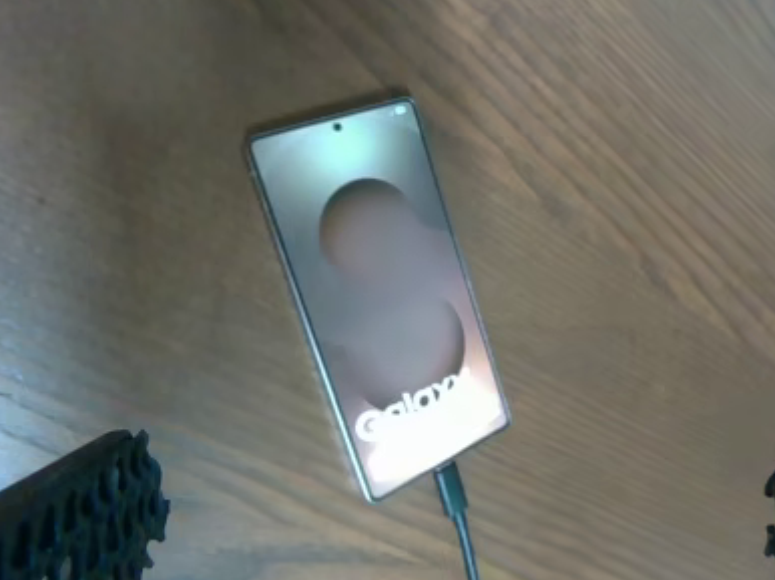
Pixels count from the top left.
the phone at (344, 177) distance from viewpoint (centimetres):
27.3
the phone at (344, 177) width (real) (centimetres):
7.6
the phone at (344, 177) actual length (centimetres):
16.1
